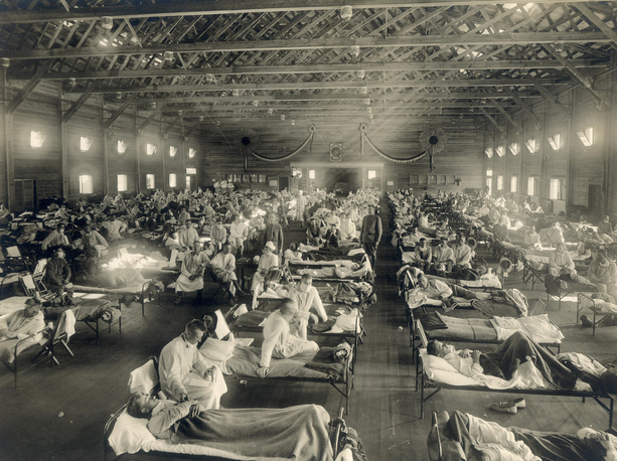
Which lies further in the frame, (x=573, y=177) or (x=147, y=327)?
(x=573, y=177)

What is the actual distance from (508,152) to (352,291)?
23.1m

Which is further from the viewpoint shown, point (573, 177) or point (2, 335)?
point (573, 177)

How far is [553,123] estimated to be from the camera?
20.6m

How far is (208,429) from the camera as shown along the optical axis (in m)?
3.63

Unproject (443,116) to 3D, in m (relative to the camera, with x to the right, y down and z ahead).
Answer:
(9.26, -7.84, 31.53)

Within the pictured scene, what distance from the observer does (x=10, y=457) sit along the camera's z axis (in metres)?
3.99

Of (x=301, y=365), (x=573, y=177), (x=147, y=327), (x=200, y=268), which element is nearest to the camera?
(x=301, y=365)

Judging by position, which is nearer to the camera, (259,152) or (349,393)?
(349,393)

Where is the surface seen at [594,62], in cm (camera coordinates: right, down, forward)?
(960, -563, 1539)

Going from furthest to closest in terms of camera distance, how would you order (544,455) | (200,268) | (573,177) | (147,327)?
(573,177) → (200,268) → (147,327) → (544,455)

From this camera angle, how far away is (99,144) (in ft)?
74.2

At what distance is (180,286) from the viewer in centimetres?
864

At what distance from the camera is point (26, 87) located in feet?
52.6

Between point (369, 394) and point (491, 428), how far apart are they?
1706 mm

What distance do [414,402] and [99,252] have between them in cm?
782

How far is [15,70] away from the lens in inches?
666

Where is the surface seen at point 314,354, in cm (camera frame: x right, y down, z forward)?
(7, 143, 529)

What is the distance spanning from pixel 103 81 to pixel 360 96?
1199cm

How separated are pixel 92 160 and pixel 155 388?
20565 mm

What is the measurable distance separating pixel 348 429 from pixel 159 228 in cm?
1320

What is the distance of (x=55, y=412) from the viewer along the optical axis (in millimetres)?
4768

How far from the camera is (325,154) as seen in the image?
33258 mm
